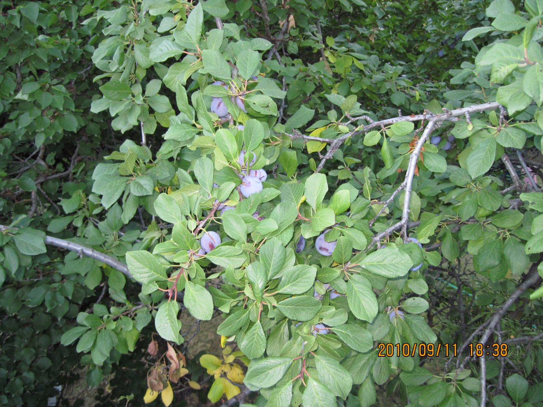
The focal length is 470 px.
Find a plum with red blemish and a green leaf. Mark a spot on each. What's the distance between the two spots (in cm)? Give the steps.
Plum with red blemish: at (420, 246), depth ≈ 59.6 cm
Green leaf: at (266, 371), depth ≈ 46.4 cm
Gap across the image ≈ 22.5 cm
Depth gap = 59.6 − 46.4 = 13.2 cm
Straight-line distance = √(gap across the image² + depth gap²) = √(22.5² + 13.2²) = 26.1 cm
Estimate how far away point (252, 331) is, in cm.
47.5
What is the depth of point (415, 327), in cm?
60.4
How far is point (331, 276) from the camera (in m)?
0.506
